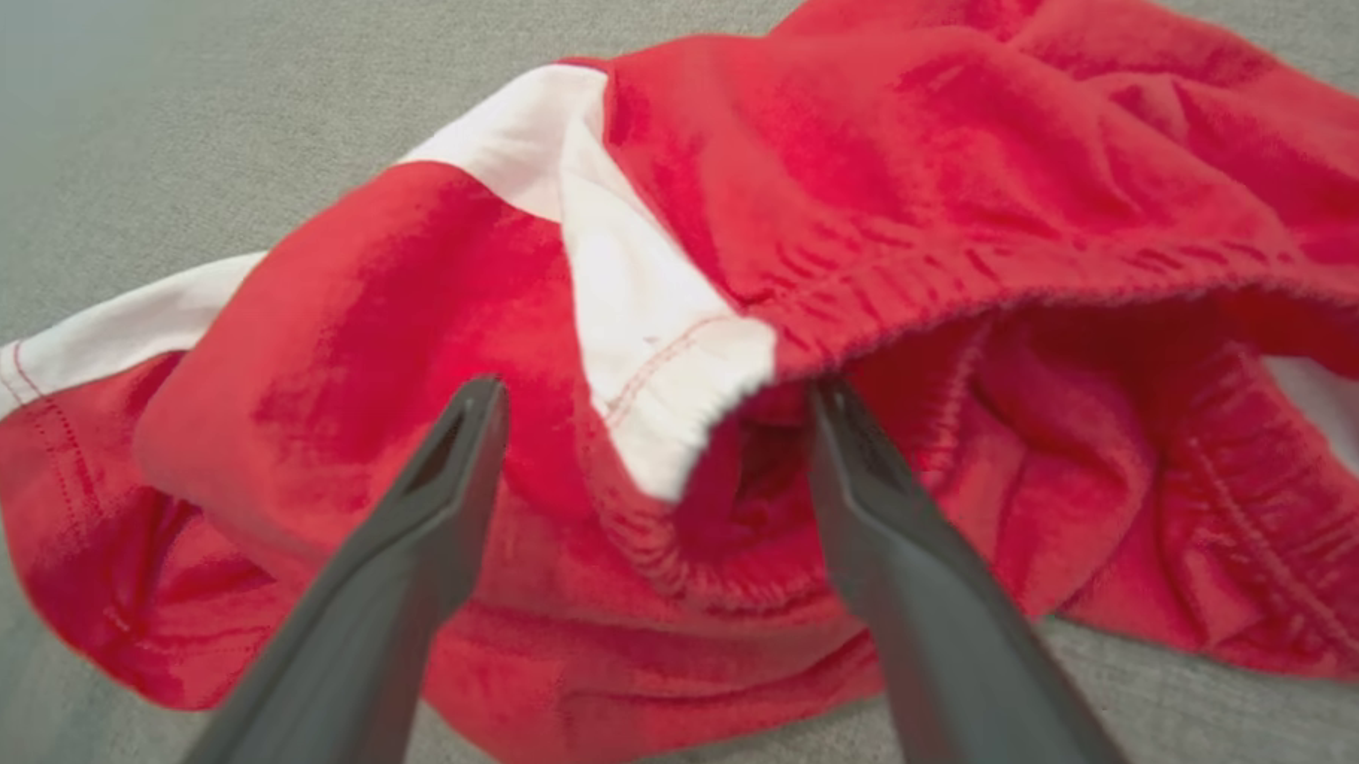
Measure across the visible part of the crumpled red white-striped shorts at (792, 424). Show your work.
True size ≈ 12.1 cm
Opposite edges: (753, 36), (822, 711)
Size in pixels = sqrt((822 - 753)^2 + (711 - 36)^2) = 679 px
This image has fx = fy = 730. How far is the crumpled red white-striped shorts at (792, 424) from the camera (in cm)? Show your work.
Distance = focal length * true size / size in pixels = 730 * 12.1 / 679 = 13.0 cm
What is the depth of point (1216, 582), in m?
0.107
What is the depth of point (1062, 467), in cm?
11.9
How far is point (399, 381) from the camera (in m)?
0.138
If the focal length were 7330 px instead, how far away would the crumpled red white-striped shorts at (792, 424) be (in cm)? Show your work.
Distance = focal length * true size / size in pixels = 7330 * 12.1 / 679 = 130.6 cm
